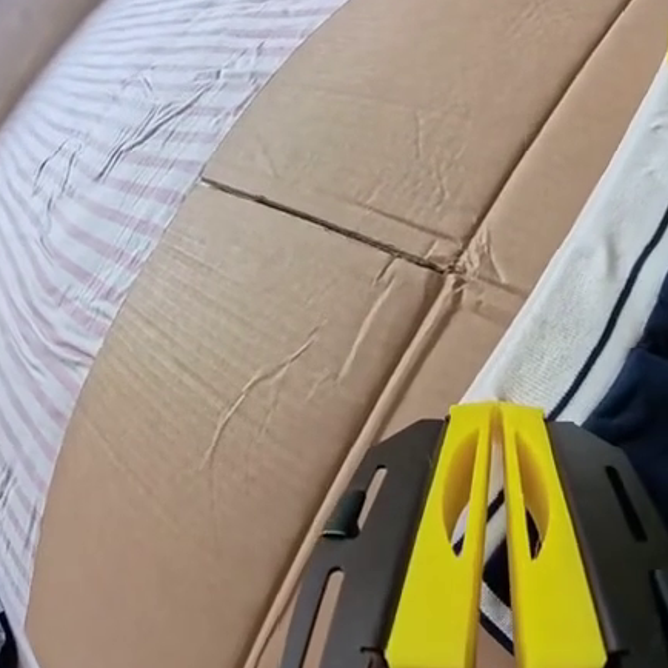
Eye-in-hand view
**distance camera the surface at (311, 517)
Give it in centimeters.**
29.9

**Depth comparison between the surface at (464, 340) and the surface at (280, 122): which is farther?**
surface at (280, 122)

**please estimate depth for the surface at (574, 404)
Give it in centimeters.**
22.0

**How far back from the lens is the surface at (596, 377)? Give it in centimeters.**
21.9

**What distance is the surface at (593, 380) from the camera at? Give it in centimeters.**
21.9

